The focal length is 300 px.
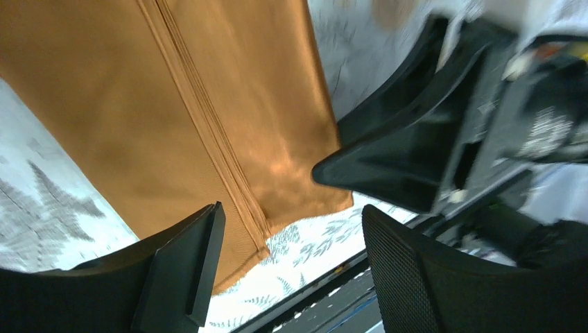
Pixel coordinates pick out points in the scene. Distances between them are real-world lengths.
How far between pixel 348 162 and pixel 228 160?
0.082 meters

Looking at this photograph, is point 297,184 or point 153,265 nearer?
point 153,265

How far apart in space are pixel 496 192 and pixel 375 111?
298 millimetres

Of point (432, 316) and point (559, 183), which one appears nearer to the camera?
point (432, 316)

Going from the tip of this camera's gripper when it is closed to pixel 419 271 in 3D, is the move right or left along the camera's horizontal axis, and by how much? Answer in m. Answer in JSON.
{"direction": "right", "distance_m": 0.035}

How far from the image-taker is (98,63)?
14.9 centimetres

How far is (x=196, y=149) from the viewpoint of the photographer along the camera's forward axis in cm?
18.9

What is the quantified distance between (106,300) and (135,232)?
16.0 cm

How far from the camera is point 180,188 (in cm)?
19.3

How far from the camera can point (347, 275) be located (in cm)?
33.9

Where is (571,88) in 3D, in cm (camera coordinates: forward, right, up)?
(15.1, 14.2, 4.2)

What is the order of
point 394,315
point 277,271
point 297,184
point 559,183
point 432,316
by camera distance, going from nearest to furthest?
point 432,316
point 394,315
point 297,184
point 277,271
point 559,183

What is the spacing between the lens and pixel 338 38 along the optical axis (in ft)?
0.694

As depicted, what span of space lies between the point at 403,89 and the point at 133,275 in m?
0.191

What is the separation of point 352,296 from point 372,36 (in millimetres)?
287

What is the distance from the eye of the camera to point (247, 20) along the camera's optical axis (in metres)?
0.176

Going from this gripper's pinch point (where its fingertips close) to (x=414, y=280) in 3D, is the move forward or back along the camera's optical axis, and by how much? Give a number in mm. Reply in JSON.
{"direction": "back", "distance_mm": 67}

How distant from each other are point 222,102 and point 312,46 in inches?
2.68

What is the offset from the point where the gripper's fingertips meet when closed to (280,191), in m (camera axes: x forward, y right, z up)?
(0.088, -0.010, 0.001)

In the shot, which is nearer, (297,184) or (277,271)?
(297,184)

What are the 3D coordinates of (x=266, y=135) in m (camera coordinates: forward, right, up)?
(0.214, -0.021, 0.024)

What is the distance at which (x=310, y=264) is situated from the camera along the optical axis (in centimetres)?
30.0

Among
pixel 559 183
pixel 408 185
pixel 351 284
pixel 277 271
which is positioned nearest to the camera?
pixel 408 185

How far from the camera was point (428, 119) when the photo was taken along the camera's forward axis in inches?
5.94

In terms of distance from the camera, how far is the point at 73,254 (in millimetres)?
191

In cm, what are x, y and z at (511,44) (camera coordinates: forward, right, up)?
(12.4, 9.1, 5.3)

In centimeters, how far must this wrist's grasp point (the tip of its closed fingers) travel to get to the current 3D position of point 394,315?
6.8
